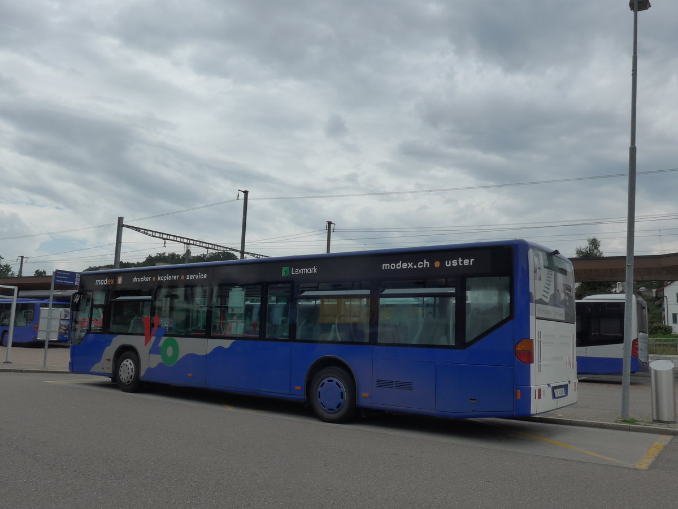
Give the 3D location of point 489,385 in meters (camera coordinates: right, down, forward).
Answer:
(2.11, 1.84, 8.38)

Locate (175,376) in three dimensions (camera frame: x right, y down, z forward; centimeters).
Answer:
(-343, 256, 1251)

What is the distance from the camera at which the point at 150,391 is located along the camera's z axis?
13.9m

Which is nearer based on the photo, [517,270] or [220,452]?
[220,452]

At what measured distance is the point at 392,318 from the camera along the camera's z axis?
31.2ft

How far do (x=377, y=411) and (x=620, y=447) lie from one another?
3842 millimetres

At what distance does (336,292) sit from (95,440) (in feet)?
14.5

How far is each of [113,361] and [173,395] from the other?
1705 mm

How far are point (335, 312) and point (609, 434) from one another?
4.87 meters

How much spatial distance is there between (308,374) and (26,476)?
529 cm

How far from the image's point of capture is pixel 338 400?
988 centimetres

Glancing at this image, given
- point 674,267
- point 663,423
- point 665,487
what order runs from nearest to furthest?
point 665,487 → point 663,423 → point 674,267

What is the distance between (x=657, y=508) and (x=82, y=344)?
13.0m

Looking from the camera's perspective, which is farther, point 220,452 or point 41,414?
point 41,414

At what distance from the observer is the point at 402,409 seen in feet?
30.1

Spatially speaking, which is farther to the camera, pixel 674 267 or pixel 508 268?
pixel 674 267

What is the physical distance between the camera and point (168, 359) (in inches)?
501

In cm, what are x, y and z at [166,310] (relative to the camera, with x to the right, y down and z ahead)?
(-375, 121, 1297)

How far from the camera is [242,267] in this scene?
38.7ft

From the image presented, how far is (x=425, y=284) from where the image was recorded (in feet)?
30.5

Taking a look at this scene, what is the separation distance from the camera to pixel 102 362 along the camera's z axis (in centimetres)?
1407

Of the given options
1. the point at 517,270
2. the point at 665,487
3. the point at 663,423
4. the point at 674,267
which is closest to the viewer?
the point at 665,487

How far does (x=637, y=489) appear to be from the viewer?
5.97 meters
